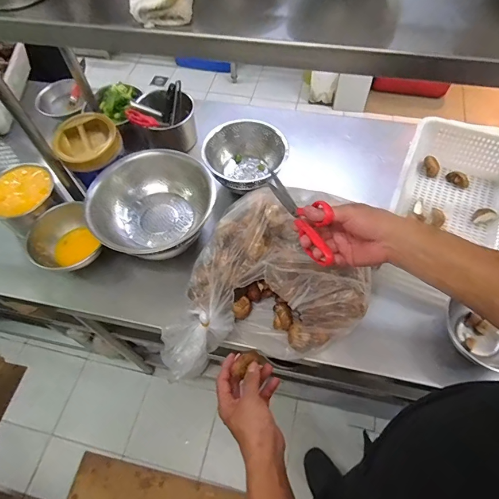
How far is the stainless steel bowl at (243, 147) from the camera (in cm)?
87.6
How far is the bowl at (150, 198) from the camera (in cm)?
78.4
